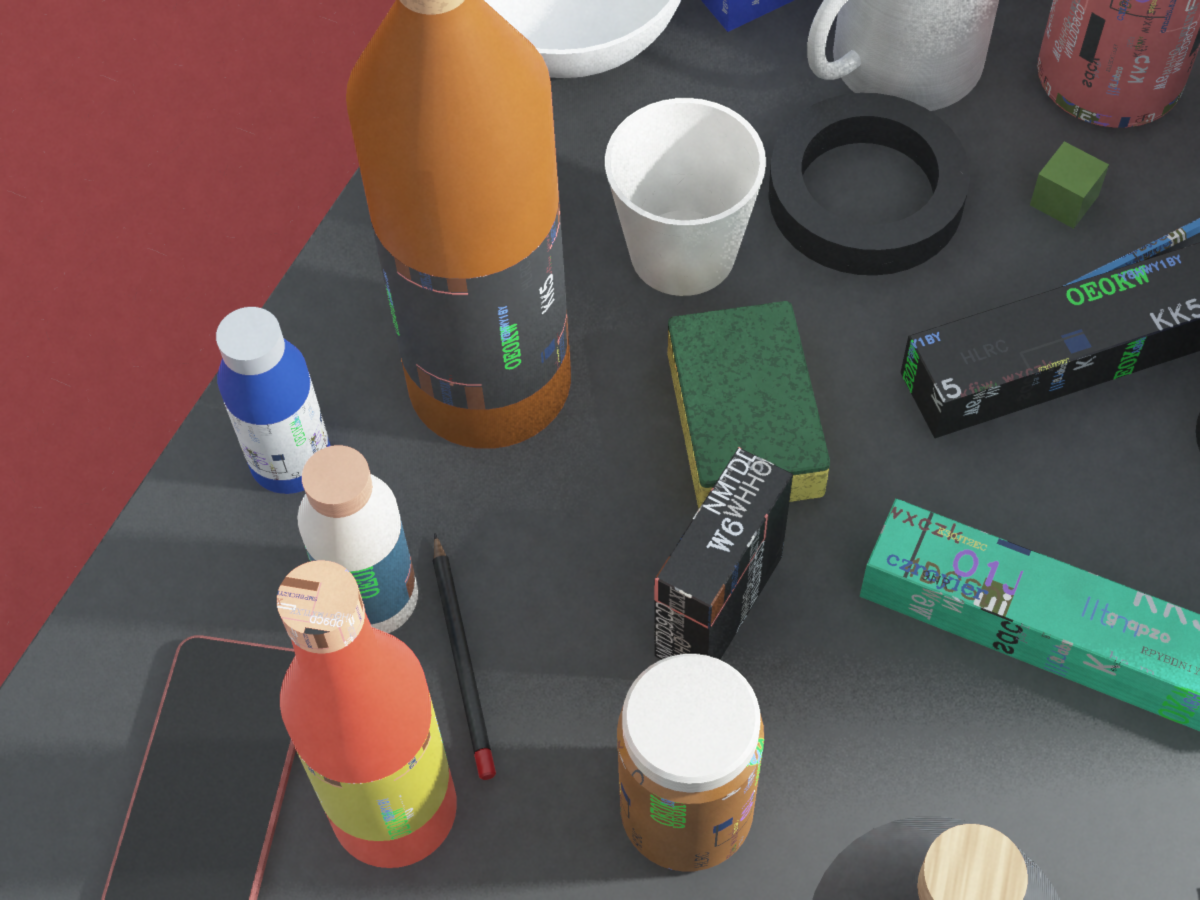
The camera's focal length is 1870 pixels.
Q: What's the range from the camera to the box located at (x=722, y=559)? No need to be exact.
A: Measured from the camera, the box located at (x=722, y=559) is 847 mm away.
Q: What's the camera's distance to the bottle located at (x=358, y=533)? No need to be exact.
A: The distance from the camera to the bottle located at (x=358, y=533) is 846 mm.
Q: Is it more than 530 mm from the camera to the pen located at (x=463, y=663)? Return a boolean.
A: true
